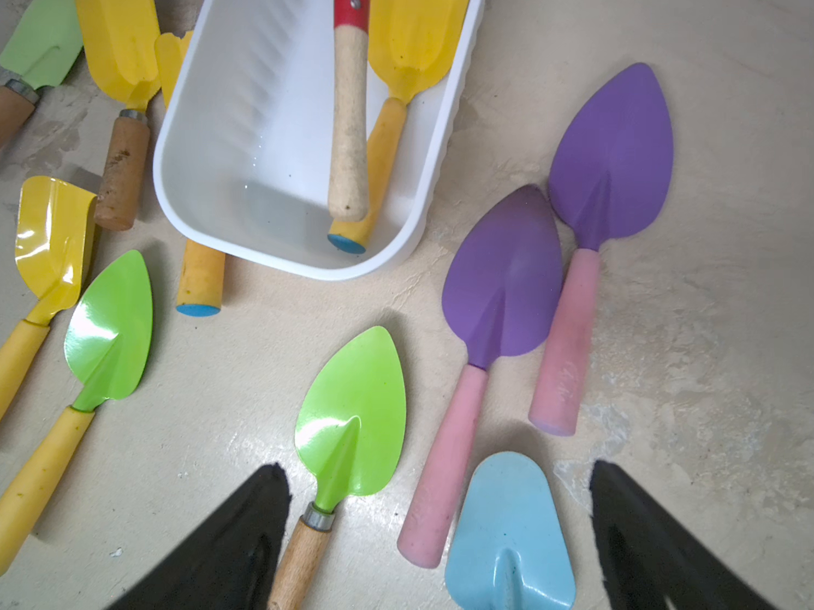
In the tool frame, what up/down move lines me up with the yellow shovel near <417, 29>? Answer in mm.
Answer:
119 mm up.
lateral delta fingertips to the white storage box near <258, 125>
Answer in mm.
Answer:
137 mm to the left.
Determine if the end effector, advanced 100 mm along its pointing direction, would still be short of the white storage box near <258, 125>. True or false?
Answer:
True.
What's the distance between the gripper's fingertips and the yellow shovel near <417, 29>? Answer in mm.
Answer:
277 mm.
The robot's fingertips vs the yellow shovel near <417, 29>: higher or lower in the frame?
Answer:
Lower.
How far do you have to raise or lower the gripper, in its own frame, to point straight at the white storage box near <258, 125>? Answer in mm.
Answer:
60 mm up.
